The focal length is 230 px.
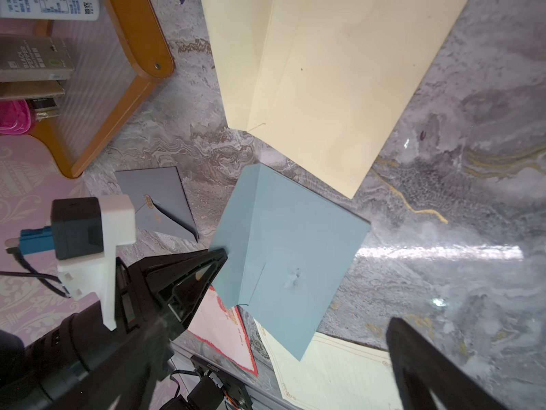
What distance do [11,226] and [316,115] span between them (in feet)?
2.44

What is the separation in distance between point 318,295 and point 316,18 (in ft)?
0.73

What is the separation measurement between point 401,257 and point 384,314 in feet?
0.20

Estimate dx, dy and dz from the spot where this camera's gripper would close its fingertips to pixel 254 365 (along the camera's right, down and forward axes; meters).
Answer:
(-0.033, 0.207, 0.303)

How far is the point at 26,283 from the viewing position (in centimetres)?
54.4

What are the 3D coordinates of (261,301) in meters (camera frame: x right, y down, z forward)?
(-0.015, 0.120, 0.310)

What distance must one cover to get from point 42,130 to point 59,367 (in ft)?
1.79

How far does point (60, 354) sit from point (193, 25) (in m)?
0.28

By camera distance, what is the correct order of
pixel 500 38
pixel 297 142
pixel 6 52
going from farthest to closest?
1. pixel 6 52
2. pixel 297 142
3. pixel 500 38

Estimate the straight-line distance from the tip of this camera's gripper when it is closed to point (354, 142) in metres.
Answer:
0.13

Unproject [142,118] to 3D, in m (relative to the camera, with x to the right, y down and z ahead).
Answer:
(-0.180, -0.112, 0.315)

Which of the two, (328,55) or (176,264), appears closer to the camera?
(328,55)

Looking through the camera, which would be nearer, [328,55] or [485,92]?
[485,92]

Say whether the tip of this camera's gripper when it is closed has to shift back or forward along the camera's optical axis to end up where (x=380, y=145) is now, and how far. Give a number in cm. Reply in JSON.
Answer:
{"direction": "forward", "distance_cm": 5.7}

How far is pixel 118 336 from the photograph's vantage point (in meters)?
0.18

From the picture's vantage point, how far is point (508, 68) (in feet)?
0.36

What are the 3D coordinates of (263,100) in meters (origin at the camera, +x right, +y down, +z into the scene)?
(-0.008, -0.082, 0.192)

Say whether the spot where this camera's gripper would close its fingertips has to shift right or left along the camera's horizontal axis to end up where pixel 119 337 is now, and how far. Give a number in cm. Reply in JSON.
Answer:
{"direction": "left", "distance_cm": 12.2}

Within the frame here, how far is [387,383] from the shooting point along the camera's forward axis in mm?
233

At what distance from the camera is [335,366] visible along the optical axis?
27.1 cm

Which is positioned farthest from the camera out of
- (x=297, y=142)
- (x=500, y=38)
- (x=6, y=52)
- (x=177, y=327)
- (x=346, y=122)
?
(x=6, y=52)

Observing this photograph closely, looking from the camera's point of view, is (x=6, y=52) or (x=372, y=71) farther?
(x=6, y=52)

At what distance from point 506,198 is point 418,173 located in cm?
4.5

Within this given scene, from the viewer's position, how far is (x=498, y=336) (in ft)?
0.52

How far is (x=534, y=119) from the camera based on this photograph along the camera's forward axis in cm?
11.0

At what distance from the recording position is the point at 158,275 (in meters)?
0.21

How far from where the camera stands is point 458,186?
0.14 m
